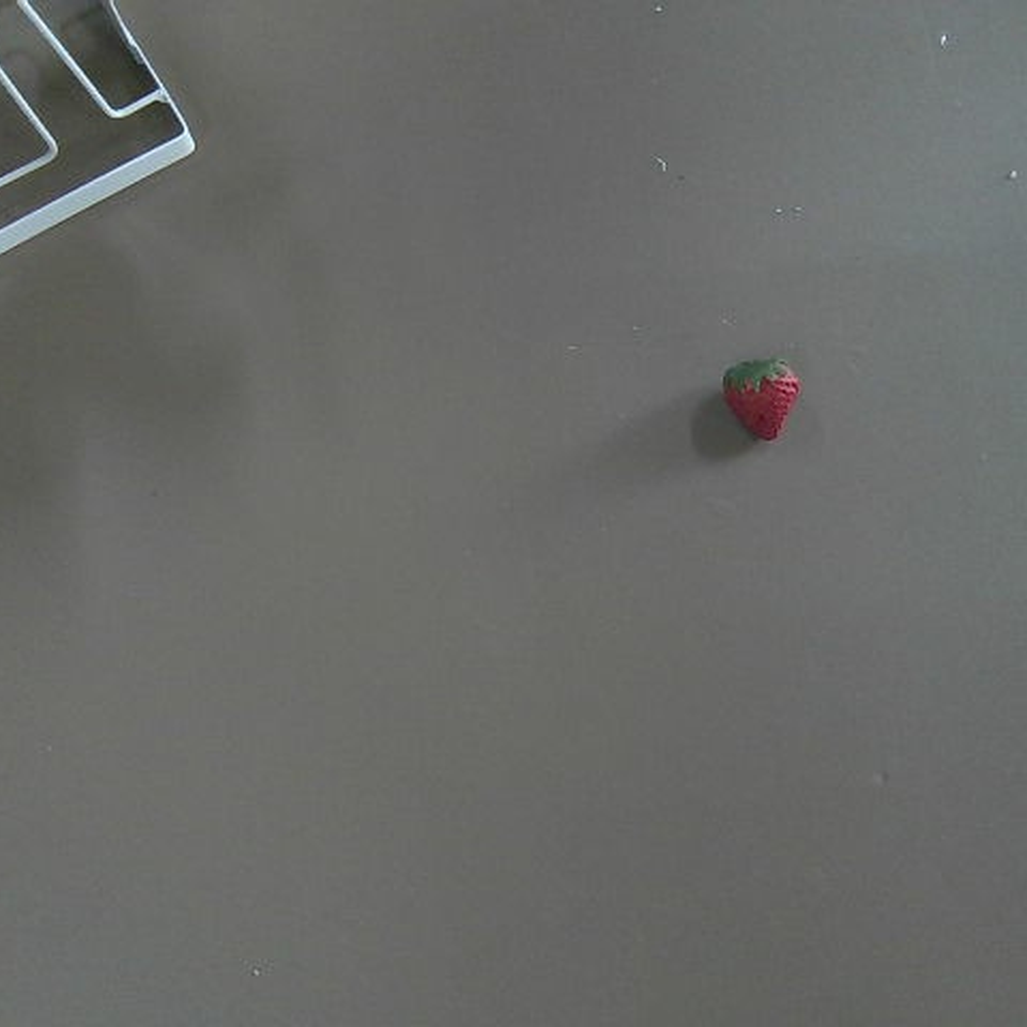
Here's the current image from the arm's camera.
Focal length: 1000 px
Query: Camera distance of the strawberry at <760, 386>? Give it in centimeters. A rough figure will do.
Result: 44 cm
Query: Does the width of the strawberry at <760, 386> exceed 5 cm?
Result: no
